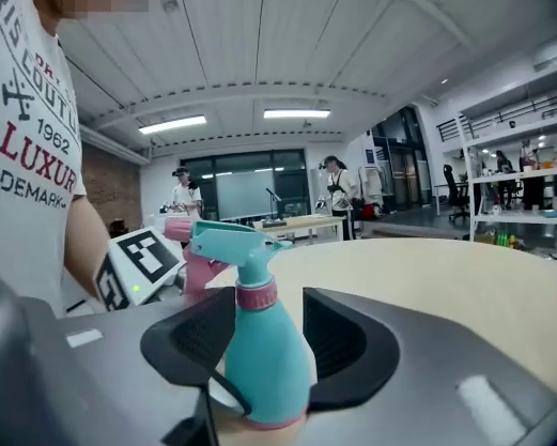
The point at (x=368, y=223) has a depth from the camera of 4.0 m.
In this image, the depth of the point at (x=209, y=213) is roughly 4.2 m.
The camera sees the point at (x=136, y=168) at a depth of 3.3 m.
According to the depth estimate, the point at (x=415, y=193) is 5.1 m from the camera.
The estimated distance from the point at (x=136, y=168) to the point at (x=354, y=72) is 5.3 m.
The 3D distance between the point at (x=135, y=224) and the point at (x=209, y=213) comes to 2.0 m.
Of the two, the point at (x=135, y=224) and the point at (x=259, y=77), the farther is the point at (x=135, y=224).
